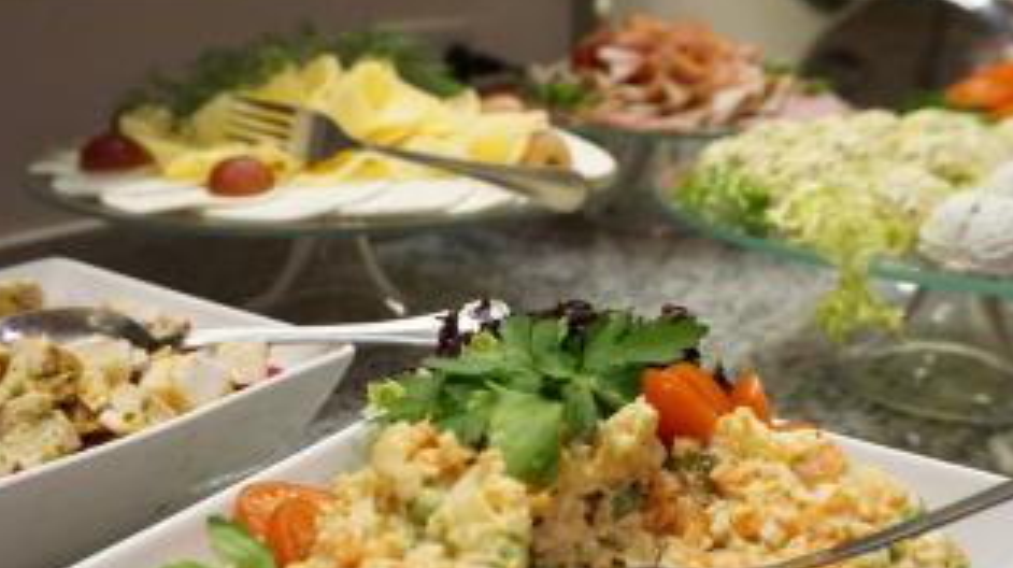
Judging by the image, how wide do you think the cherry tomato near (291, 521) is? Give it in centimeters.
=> Maybe 2.5 centimetres.
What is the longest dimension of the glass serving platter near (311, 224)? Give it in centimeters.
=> Looks like 26.8 centimetres.
